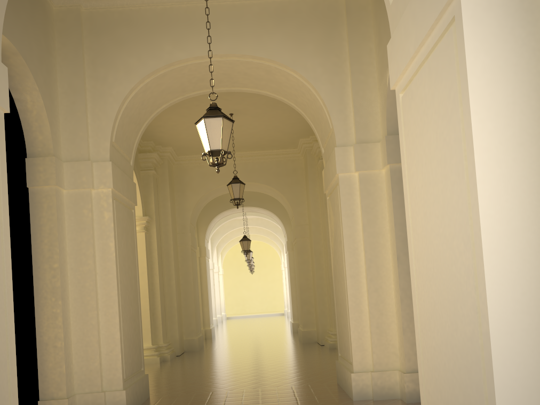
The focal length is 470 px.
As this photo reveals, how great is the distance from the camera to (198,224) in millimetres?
20488

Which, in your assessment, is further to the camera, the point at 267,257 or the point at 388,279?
the point at 267,257

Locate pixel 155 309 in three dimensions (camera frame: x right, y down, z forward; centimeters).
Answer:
(-344, 317, 1364)

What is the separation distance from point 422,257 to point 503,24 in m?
1.75

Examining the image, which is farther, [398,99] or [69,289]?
[69,289]

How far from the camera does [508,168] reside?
2981mm

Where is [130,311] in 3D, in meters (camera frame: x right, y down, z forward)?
(-2.38, 1.85, 7.79)

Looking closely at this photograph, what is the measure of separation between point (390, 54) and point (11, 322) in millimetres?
4194

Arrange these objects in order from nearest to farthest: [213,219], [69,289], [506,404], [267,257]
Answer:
[506,404], [69,289], [213,219], [267,257]

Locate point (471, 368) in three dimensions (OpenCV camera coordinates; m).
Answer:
(1.36, 1.11, 3.02)

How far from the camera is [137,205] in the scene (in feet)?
45.1

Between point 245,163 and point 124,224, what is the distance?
8.73m

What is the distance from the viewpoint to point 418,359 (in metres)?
4.06

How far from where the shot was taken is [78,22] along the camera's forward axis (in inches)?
310

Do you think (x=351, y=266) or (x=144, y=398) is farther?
(x=144, y=398)

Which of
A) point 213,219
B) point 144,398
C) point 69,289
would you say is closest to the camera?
point 69,289

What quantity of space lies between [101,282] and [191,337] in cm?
866

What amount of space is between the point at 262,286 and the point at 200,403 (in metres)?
34.7

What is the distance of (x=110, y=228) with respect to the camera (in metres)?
7.35

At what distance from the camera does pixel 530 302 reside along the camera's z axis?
9.26ft

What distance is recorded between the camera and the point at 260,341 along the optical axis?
16776mm

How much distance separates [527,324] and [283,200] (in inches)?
554

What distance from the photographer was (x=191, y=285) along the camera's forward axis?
15.5 m
